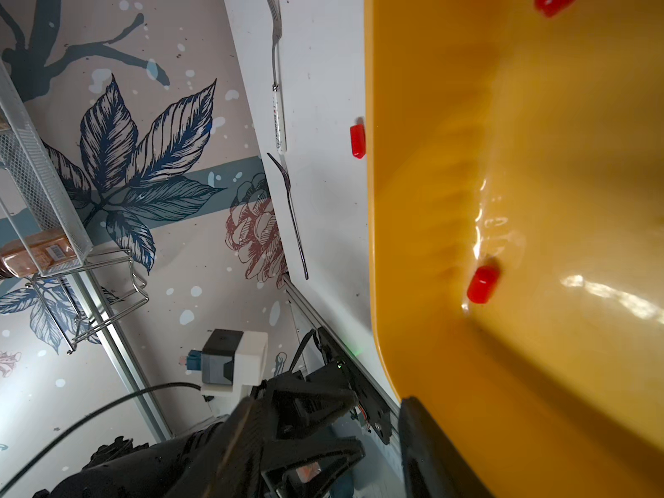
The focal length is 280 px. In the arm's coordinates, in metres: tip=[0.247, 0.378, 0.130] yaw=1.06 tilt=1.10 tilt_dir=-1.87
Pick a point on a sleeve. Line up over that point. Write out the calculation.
Sleeve: at (484, 283)
Where the gripper would land: (538, 292)
Error right in the picture ~ -0.022 m
Error up in the picture ~ -0.010 m (measured in the arm's xy plane; from this camera angle, the point appears above the landing spot)
Picture right, in the arm's axes = (cos(yaw), sin(yaw)) = (cos(1.06), sin(1.06)) = (0.489, 0.872)
Picture up, in the arm's axes = (-sin(yaw), cos(yaw)) = (-0.872, 0.489)
Move = error right * picture right + error up * picture up = -0.022 * (0.489, 0.872) + (-0.010) * (-0.872, 0.489) = (-0.002, -0.024) m
New position = tip + move = (0.247, 0.378) + (-0.002, -0.024) = (0.245, 0.354) m
Distance to move = sqrt((-0.002)**2 + (-0.024)**2) = 0.024 m
Already lined up (within 0.02 m)? 0.024 >= 0.02, so no
